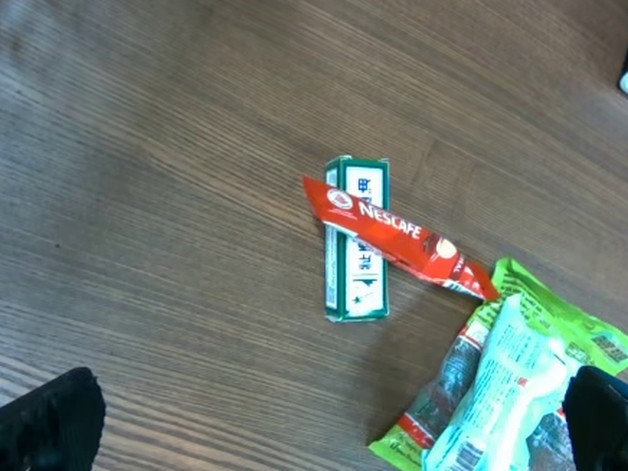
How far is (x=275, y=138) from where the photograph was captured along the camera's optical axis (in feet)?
0.950

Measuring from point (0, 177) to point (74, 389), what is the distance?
0.207 m

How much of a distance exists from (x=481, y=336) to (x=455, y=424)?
6.4 cm

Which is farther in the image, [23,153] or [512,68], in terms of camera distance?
[512,68]

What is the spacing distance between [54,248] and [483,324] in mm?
261

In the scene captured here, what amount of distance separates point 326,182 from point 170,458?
0.600 ft

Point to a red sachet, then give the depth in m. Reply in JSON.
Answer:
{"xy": [395, 236], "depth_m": 0.275}

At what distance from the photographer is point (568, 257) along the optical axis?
352mm

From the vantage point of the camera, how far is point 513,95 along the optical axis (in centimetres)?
34.1

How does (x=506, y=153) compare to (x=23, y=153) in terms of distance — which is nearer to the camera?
(x=23, y=153)

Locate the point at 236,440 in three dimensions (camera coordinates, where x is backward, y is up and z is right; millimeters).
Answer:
(-280, -121, -45)

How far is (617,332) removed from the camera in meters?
0.330

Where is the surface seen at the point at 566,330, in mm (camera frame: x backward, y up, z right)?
(-318, -67, 177)

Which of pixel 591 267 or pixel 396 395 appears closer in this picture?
pixel 396 395

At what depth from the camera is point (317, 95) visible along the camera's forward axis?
0.298 metres

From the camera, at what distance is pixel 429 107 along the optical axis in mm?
321

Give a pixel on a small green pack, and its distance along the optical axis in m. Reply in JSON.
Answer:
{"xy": [357, 280], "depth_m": 0.271}

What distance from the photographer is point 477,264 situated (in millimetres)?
306

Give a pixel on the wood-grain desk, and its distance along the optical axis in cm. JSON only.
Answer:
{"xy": [134, 183], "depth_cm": 26.7}

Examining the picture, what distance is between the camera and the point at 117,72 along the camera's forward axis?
265 mm
